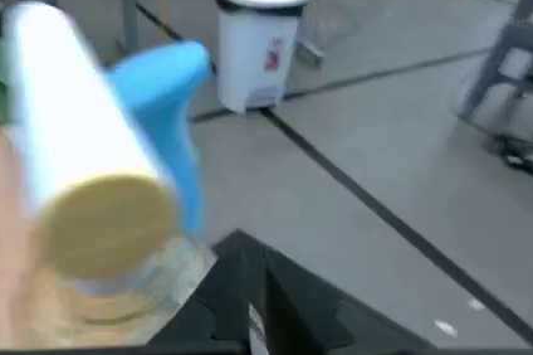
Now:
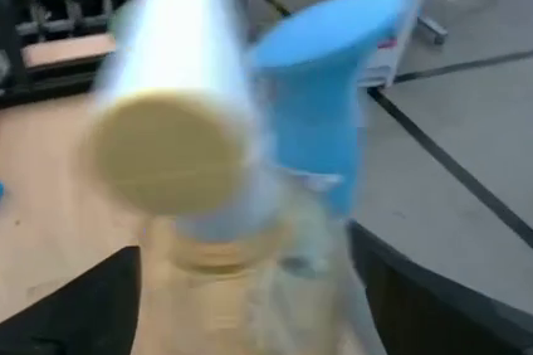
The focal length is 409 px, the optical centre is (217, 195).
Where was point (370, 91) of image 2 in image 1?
[261, 110]
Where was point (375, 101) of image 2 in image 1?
[267, 119]
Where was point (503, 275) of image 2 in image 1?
[388, 268]
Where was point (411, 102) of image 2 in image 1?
[299, 118]
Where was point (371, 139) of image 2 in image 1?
[266, 154]
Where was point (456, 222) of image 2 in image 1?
[346, 225]
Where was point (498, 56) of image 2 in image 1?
[366, 74]
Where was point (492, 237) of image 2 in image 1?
[376, 235]
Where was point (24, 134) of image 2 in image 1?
out of view
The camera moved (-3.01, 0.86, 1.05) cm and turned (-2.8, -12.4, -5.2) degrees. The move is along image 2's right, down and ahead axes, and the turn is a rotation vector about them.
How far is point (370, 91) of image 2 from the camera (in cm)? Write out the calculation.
Same point in image 1: (261, 110)
Lens distortion: small
Corrected for the turn = (261, 110) rotated by (2.8, 12.4, 5.2) degrees = (364, 93)
Shift in x = 364 - 370 = -6 px, too small to triangulate
Depth ≈ 211.3 cm
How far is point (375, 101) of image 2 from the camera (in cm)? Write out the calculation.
Same point in image 1: (267, 119)
Lens distortion: small
Corrected for the turn = (267, 119) rotated by (2.8, 12.4, 5.2) degrees = (370, 103)
Shift in x = 370 - 375 = -5 px, too small to triangulate
Depth ≈ 204.7 cm
